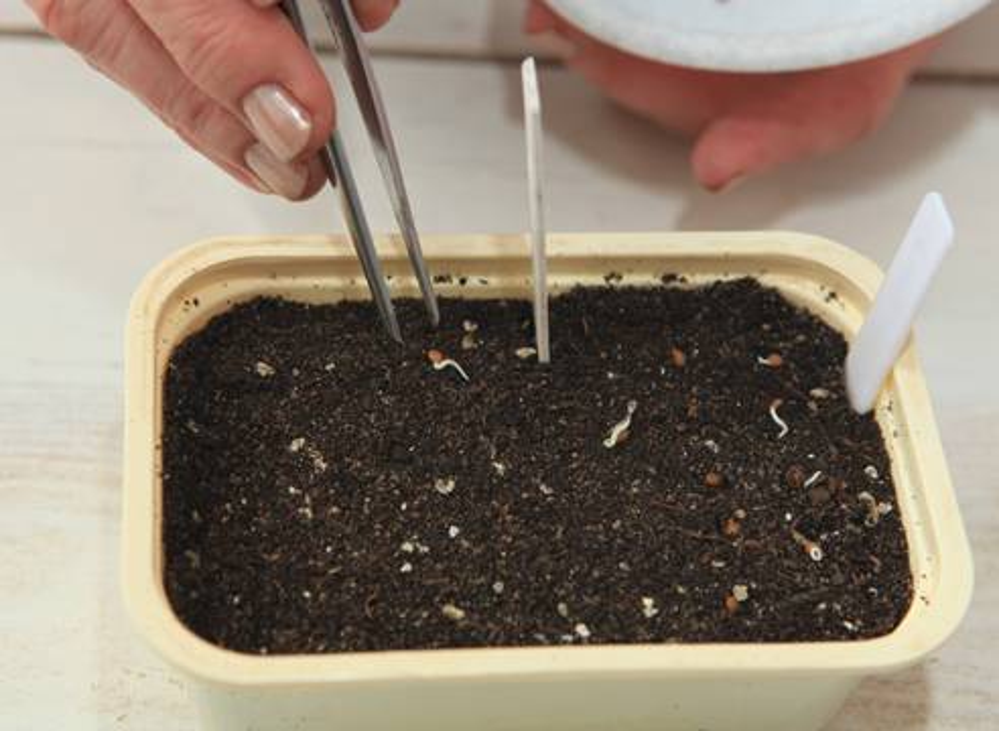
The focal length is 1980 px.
Depth-wise, which is further back, the surface at x=39, y=528 or the white plastic marker stick at x=537, y=202?
=> the surface at x=39, y=528
From the camera's point of view, is the surface at x=53, y=585 more than 60 centimeters away? True or false?
=> false
Does the surface at x=991, y=407 lie beyond 100 centimeters of the camera? True or false?
=> false
